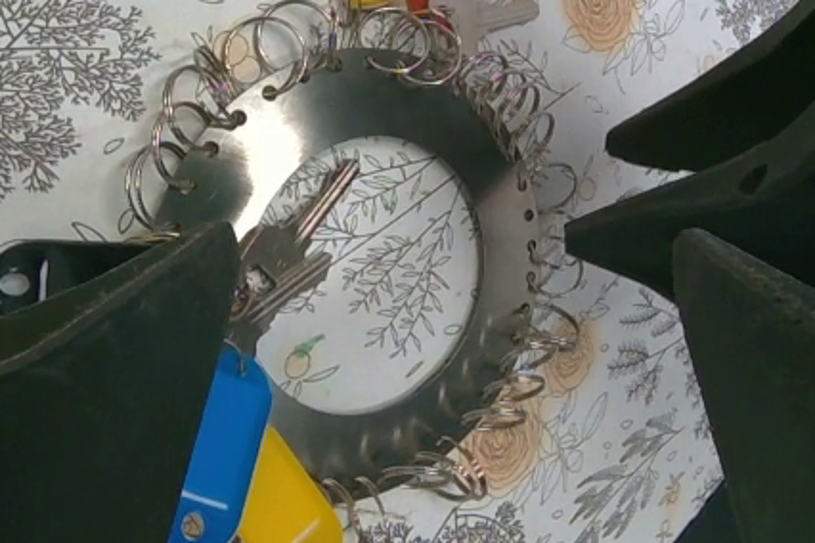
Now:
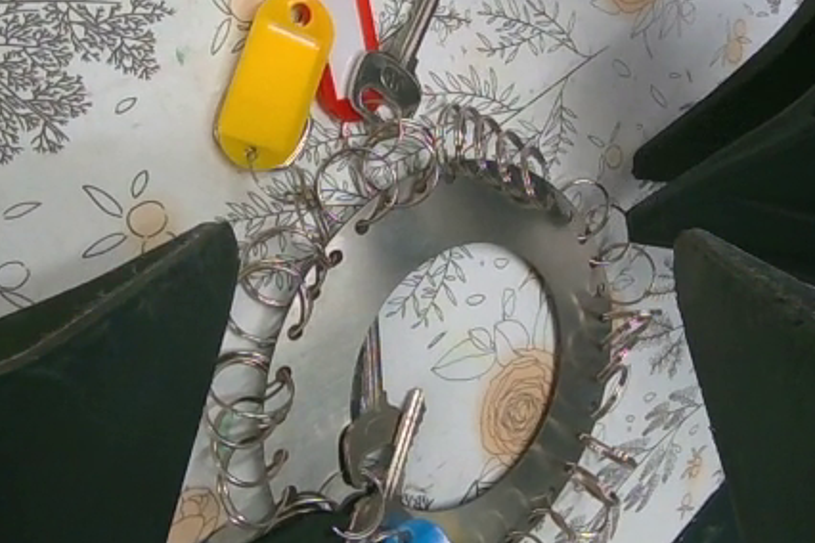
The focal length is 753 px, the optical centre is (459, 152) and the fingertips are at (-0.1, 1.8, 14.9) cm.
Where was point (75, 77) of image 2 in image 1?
[65, 119]
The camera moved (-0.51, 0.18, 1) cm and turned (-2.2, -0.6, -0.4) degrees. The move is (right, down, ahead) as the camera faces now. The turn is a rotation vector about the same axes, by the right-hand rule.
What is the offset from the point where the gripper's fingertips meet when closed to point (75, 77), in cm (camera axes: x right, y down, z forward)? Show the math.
Match in image 1: (65, 119)
Lens distortion: small
Corrected for the turn = (65, 119) rotated by (2.2, 0.6, 0.4) degrees = (74, 88)
Shift in y = 88 - 77 = 11 px
Pixels from centre = 88 - 152 = -64 px
Depth = (focal length * move down - pixels from centre * move ahead) / shift = (753 * 0.18 - (-64) * 1) / 11 = (135.54 - (-64)) / 11 = 199.54 / 11 = 18.1 cm
Right of the camera = (x - centre x) * depth / focal length = (75 - 459) * 18.1 / 753 = -9.2 cm
Down from the camera = (y - centre y) * depth / focal length = (77 - 152) * 18.1 / 753 = -1.8 cm
From the fingertips = (right, down, depth) - fingertips = (-9.2, -1.8, 18.1) - (-0.1, 1.8, 14.9) = (-9.1, -3.6, 3.2) cm
Between the fingers? no
